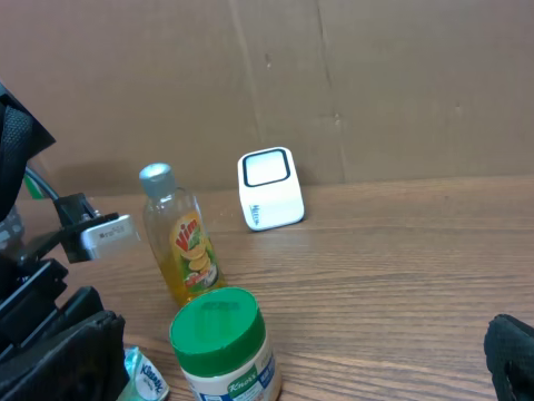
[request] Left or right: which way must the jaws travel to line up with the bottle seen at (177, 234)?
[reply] Left, that's it.
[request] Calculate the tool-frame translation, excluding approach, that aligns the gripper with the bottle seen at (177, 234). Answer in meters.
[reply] Move 0.141 m to the left and 0.114 m down.
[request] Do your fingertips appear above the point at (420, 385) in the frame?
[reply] Yes.
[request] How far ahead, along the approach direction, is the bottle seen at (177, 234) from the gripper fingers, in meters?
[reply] Around 0.246 m to go.
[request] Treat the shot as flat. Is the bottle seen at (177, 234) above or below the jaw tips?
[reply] In the shot, the bottle seen at (177, 234) is above the jaw tips.
